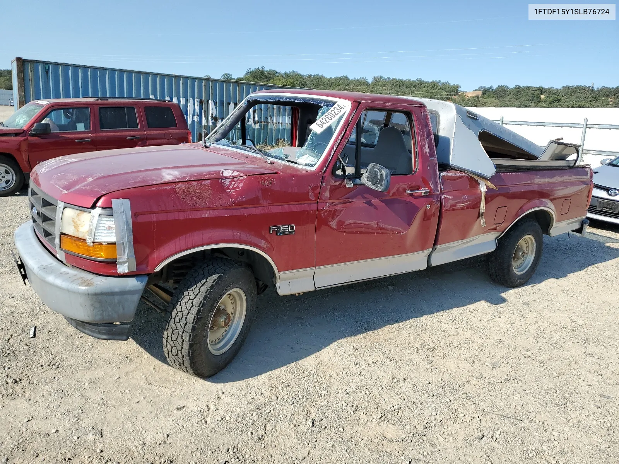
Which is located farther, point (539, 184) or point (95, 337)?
point (539, 184)

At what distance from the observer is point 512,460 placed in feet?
9.11

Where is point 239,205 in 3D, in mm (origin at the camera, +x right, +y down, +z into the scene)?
(-463, -178, 3104)

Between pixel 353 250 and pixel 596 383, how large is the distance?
7.12 ft

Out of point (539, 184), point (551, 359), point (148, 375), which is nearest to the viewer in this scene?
point (148, 375)

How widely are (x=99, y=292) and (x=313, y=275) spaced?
157 cm

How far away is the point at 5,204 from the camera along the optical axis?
7.90 metres

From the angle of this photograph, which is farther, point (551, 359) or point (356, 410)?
point (551, 359)

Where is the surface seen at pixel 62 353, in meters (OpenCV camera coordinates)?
(-1.80, 0.89, 3.41)

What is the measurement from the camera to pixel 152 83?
13891mm

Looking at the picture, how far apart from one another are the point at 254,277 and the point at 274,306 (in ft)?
3.42

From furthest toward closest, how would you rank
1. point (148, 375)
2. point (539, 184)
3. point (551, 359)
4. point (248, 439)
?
1. point (539, 184)
2. point (551, 359)
3. point (148, 375)
4. point (248, 439)

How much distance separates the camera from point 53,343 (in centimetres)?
352

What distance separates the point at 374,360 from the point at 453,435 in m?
0.90

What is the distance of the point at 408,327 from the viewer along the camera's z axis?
434 centimetres

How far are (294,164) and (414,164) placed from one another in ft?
3.93

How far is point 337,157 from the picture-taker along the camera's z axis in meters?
3.59

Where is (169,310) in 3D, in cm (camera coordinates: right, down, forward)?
(-93, 52, 309)

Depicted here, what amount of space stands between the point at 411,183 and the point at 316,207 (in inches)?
41.5

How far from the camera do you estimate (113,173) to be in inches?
118

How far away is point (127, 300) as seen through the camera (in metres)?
2.77

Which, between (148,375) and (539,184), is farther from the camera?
(539,184)

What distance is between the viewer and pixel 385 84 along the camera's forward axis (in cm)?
4875
